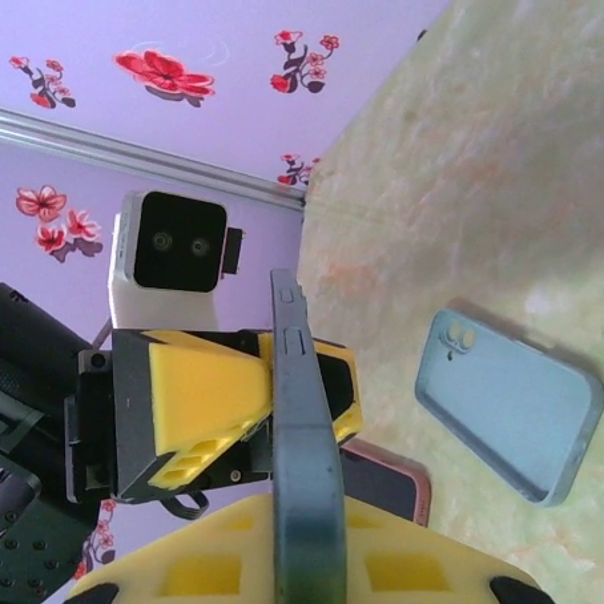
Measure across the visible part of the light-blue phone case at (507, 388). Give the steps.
True span ≈ 7.8 cm
Opposite edges: (479, 456), (528, 341)
Apparent span = √((528 − 479)² + (456 − 341)²) = 125 px
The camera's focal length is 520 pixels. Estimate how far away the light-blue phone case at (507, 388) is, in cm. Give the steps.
Distance from the camera = focal length × true span / apparent span = 520 × 7.8 / 125 = 32.4 cm
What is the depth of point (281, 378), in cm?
8.3
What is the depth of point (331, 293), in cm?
62.0
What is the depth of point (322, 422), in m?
0.071
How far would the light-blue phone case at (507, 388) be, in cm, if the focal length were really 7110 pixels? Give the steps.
Distance from the camera = focal length × true span / apparent span = 7110 × 7.8 / 125 = 443.7 cm
